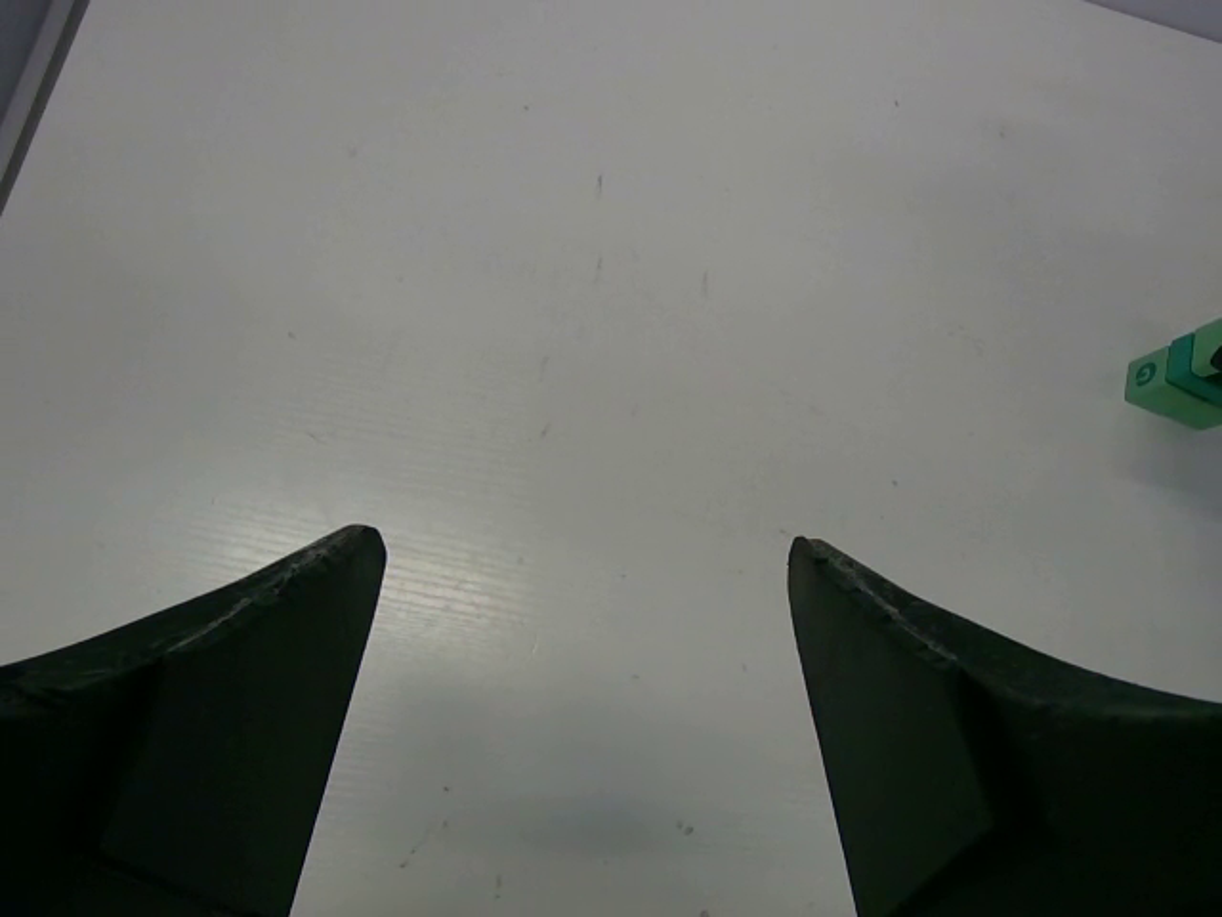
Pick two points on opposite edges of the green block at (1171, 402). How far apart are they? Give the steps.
Physical size: about 5.9 cm
Endpoints: (1136, 361), (1195, 429)
Size in the image = sqrt((1195 - 1136)^2 + (429 - 361)^2) = 90 px
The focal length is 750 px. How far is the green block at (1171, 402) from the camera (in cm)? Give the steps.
Depth = focal length * physical size / size in the image = 750 * 5.9 / 90 = 49.2 cm
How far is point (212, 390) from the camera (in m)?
0.372
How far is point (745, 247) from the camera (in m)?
0.454
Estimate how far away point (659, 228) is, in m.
0.445
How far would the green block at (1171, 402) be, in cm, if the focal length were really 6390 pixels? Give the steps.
Depth = focal length * physical size / size in the image = 6390 * 5.9 / 90 = 418.9 cm
